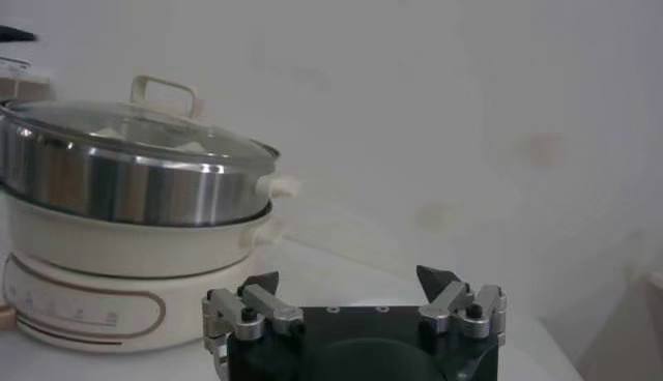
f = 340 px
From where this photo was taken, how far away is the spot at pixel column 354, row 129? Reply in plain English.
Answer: 70.7 cm.
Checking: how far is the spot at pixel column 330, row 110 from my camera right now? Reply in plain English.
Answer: 72.1 cm from the camera.
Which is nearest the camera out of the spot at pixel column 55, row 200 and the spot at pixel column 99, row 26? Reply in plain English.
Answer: The spot at pixel column 55, row 200 is closest.
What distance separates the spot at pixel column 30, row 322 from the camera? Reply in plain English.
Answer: That's 32.8 cm.
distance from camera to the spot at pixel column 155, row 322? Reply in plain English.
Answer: 35.1 cm.
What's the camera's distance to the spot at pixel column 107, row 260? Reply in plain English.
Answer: It's about 31.6 cm away.
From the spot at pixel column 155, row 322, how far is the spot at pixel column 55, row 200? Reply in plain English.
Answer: My estimate is 15.1 cm.
